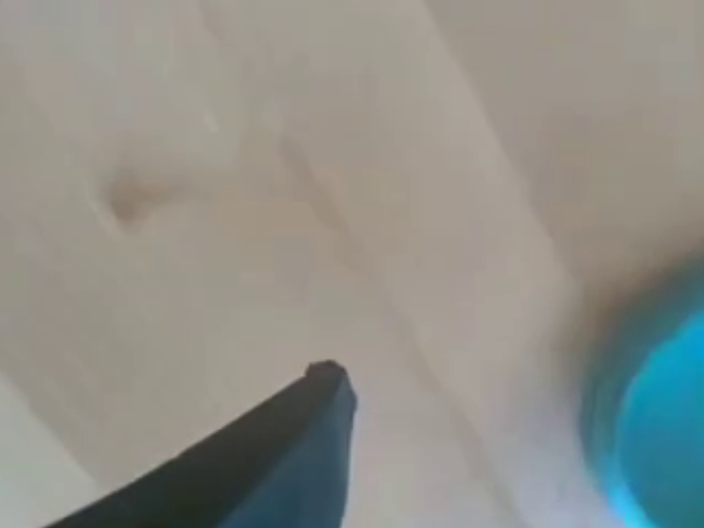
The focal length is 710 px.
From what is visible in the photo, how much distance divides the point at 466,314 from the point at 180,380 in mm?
81

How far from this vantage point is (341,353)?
207mm

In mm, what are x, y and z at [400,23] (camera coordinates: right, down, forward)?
(13, -62, 184)

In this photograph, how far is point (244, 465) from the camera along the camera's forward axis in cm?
7.3

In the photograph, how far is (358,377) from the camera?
0.686 feet

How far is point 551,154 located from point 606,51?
0.103 feet

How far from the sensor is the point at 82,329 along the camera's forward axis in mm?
203

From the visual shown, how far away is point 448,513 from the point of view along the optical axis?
22.1cm

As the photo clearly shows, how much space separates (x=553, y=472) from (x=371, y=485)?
57mm

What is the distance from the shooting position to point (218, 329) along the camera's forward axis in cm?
20.4

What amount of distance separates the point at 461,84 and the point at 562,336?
0.260 feet

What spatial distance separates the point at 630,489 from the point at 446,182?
11.6cm

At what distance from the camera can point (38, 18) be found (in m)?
0.183

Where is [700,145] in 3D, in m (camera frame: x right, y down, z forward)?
(0.101, -0.035, 0.194)

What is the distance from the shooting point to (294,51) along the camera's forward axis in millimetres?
186

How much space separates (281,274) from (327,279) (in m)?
0.012

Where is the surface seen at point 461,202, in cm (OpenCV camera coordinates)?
(3.1, -1.7, 19.6)

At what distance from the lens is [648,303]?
203mm
